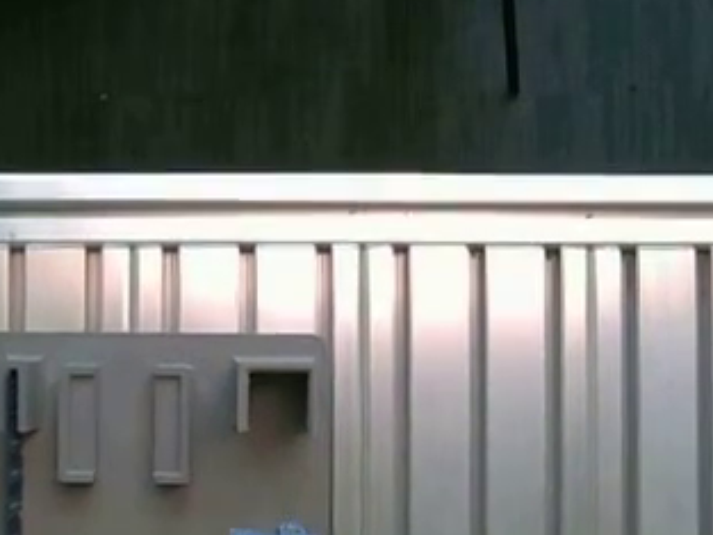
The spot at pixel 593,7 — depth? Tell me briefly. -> The estimated depth of the spot at pixel 593,7 from the camera is 55.0 in.
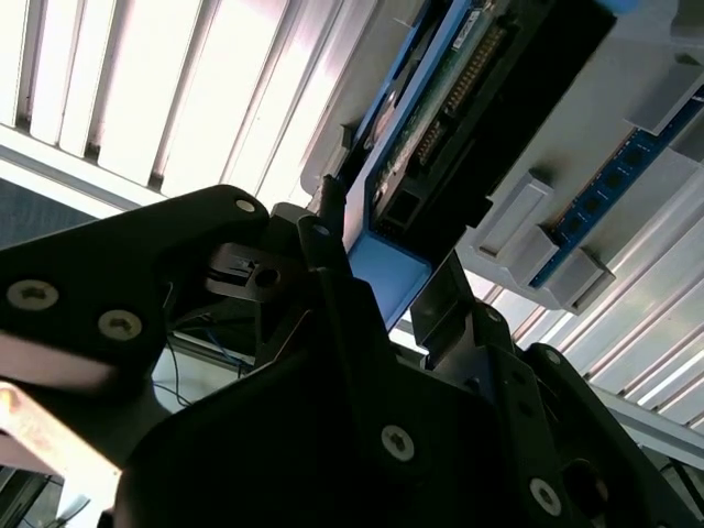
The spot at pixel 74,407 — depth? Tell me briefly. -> The estimated depth of the spot at pixel 74,407 from the camera is 2.4 in.
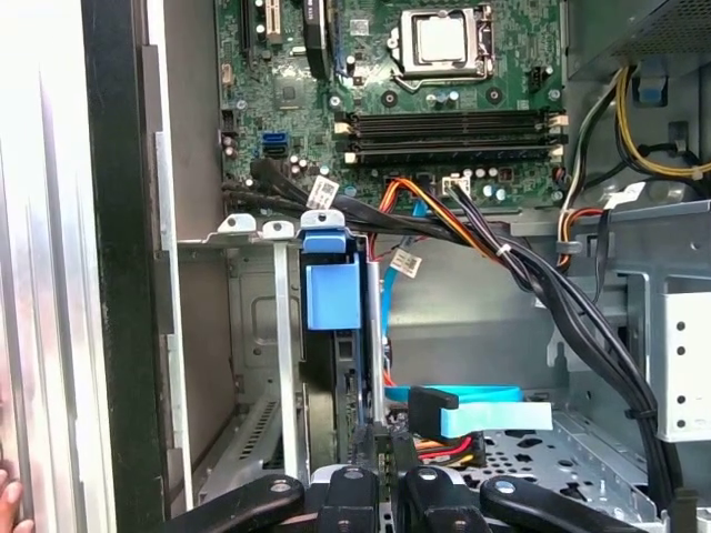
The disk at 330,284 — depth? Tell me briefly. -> The estimated depth of the disk at 330,284 from the camera is 7.0 in.
